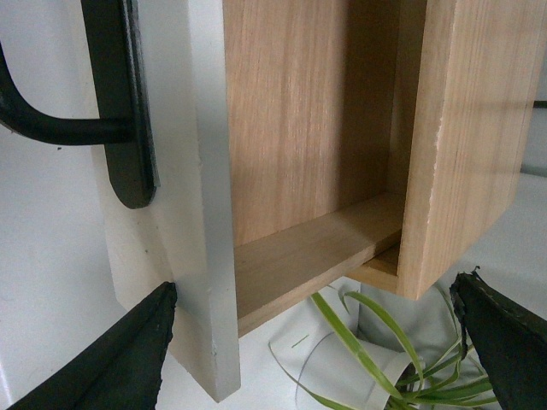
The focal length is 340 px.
What is the distance between the panel located at (201,213) and the spot at (241,123), measured point to point?
9.4 cm
Judging from the image, how far is the spot at (173,301) from the spot at (163,90)?
5.7 cm
What's the camera's distance to the panel located at (201,213)?
8.4 cm
How far from the camera would you say the spot at (241,123) is?
16.7 cm
The spot at (131,163) closer than 20 cm to the lens? Yes or no?
yes
